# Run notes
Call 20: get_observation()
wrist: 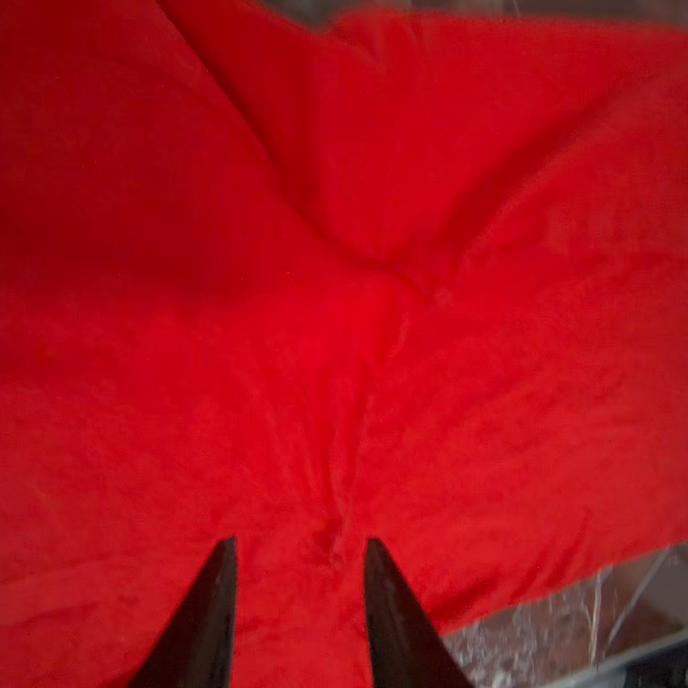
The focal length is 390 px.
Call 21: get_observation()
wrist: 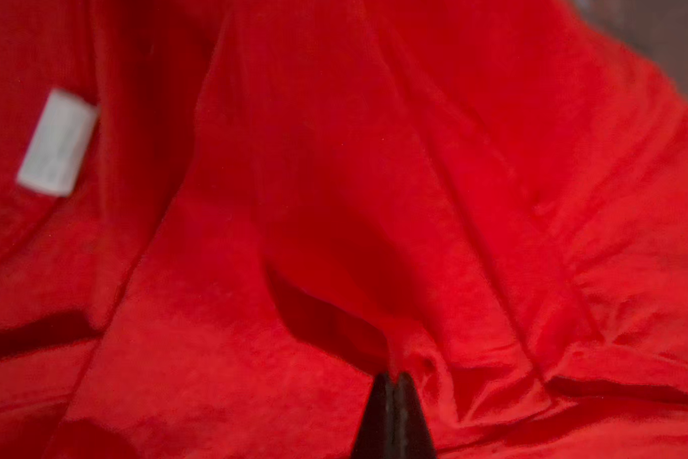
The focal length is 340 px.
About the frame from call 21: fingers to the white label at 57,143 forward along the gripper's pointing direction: 3.1 cm
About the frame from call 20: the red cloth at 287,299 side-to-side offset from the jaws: 0.4 cm to the left
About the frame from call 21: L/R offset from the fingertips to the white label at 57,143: 9.3 cm to the left
